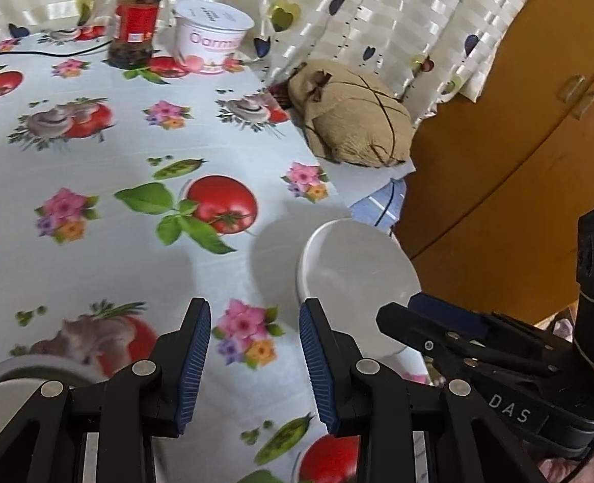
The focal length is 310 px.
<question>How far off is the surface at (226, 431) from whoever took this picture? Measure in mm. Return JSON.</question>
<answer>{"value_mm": 185}</answer>
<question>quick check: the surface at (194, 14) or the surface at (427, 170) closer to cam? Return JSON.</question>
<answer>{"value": "surface at (194, 14)"}</answer>
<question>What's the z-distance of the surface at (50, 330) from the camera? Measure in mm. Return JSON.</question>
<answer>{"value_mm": 161}</answer>
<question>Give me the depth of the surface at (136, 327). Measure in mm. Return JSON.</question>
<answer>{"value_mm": 195}</answer>
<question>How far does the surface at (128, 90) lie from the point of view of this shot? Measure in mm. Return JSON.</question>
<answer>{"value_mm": 312}</answer>
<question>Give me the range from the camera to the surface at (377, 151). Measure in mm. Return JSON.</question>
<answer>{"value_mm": 591}</answer>
